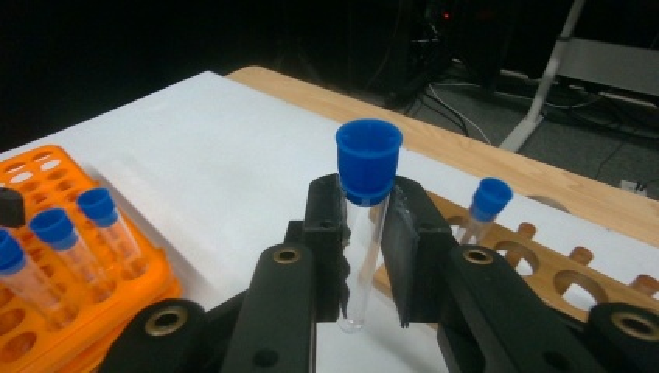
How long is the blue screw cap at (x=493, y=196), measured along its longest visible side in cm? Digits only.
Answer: 2.2
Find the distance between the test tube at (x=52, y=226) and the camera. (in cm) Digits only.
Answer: 17.0
